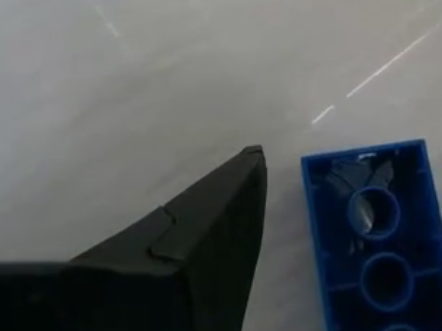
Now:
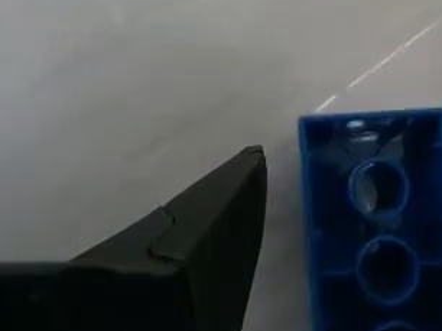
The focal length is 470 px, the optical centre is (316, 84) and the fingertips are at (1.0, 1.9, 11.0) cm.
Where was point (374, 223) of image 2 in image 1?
[373, 242]
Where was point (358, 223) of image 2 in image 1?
[359, 243]
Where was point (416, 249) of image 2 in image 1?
[410, 262]
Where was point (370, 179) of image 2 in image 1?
[366, 204]
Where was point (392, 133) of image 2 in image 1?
[379, 158]
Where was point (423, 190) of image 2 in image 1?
[412, 211]
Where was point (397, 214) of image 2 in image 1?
[392, 234]
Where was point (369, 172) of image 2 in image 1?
[364, 198]
